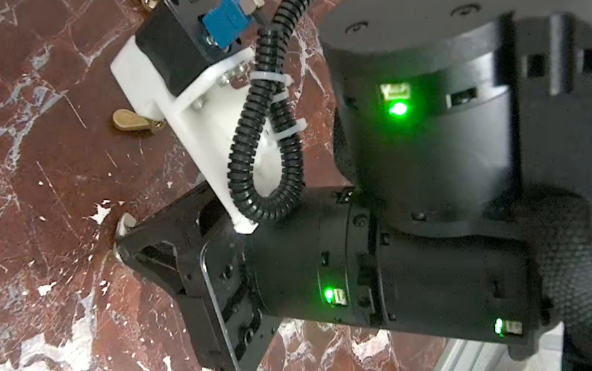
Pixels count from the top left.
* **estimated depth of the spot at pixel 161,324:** 27 cm
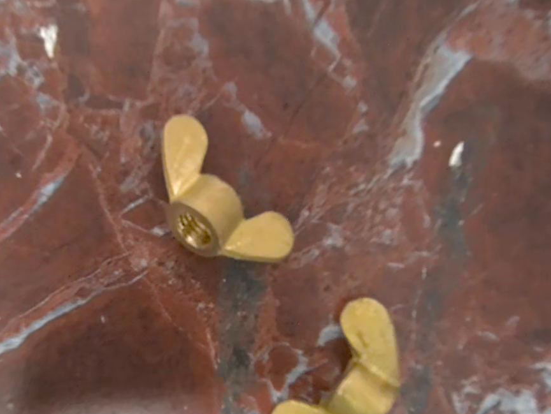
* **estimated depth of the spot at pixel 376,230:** 12 cm
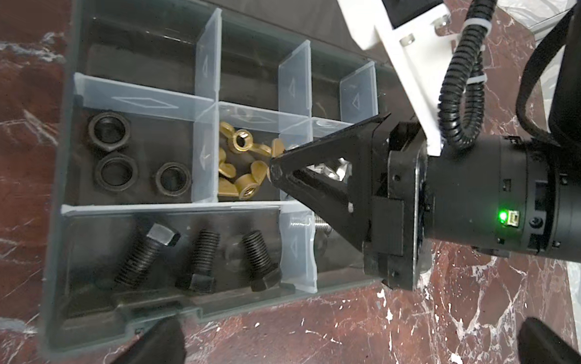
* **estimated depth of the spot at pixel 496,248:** 15 cm
